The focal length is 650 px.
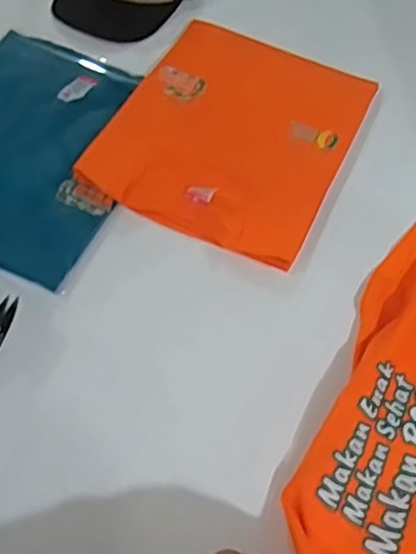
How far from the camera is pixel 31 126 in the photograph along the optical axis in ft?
2.75

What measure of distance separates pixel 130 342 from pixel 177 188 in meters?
0.20

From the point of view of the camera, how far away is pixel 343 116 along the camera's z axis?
84.5 cm

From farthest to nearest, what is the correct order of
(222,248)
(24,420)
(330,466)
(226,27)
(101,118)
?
(226,27) → (101,118) → (222,248) → (24,420) → (330,466)

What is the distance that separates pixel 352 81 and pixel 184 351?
44.2 centimetres

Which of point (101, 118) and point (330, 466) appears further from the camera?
point (101, 118)

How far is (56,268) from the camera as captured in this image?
75.5 centimetres

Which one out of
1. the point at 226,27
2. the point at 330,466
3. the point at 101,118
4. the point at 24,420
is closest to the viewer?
the point at 330,466

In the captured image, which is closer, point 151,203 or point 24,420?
point 24,420

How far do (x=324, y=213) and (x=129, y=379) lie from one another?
298 millimetres

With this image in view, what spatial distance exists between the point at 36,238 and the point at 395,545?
0.50m

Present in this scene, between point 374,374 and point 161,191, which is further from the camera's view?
point 161,191

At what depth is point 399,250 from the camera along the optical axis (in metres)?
0.75

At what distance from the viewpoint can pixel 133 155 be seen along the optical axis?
2.636 ft

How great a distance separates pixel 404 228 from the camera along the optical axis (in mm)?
783

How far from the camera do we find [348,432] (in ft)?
2.08

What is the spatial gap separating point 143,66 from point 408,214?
428mm

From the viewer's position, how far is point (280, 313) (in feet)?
2.40

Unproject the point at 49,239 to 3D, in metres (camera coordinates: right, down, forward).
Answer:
(-0.182, -0.044, 0.767)

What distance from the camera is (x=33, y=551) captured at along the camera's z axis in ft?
2.12

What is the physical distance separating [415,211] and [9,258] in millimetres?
490

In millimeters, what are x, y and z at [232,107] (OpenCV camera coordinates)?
(33, -224, 851)

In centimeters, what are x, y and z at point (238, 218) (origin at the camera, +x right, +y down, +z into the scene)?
(3.6, -7.0, 77.3)
